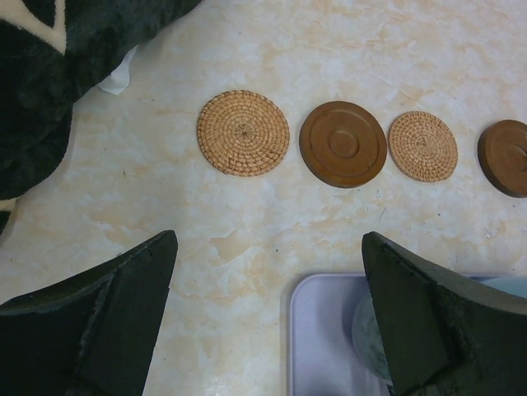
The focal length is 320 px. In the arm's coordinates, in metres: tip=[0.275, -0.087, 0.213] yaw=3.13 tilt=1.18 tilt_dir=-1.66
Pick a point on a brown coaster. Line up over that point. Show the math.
Brown coaster: at (242, 127)
Spot straight below the gripper: (236, 272)
Error right in the image ≈ 0.000 m
Error up in the image ≈ 0.162 m
Image right, in the arm's axes = (cos(yaw), sin(yaw)) = (cos(3.13), sin(3.13)) = (-1.000, 0.012)
Image up, in the arm's axes = (-sin(yaw), cos(yaw)) = (-0.012, -1.000)
Move = error right * image right + error up * image up = 0.000 * (-1.000, 0.012) + 0.162 * (-0.012, -1.000) = (-0.002, -0.162) m
New position = tip + move = (0.275, -0.087) + (-0.002, -0.162) = (0.273, -0.249) m
Length of the move = sqrt((-0.002)^2 + (-0.162)^2) = 0.162 m
Lined up before moving (within 0.02 m)? 0.162 >= 0.02, so no
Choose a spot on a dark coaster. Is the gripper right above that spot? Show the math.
Dark coaster: at (502, 146)
Spot straight below the gripper: (236, 272)
Error right in the image ≈ 0.351 m
Error up in the image ≈ 0.169 m
Image right, in the arm's axes = (cos(yaw), sin(yaw)) = (cos(3.13), sin(3.13)) = (-1.000, 0.012)
Image up, in the arm's axes = (-sin(yaw), cos(yaw)) = (-0.012, -1.000)
Move = error right * image right + error up * image up = 0.351 * (-1.000, 0.012) + 0.169 * (-0.012, -1.000) = (-0.353, -0.165) m
New position = tip + move = (0.275, -0.087) + (-0.353, -0.165) = (-0.078, -0.252) m
Length of the move = sqrt((-0.353)^2 + (-0.165)^2) = 0.390 m
Lined up (within 0.02 m)? 0.390 >= 0.02, so no
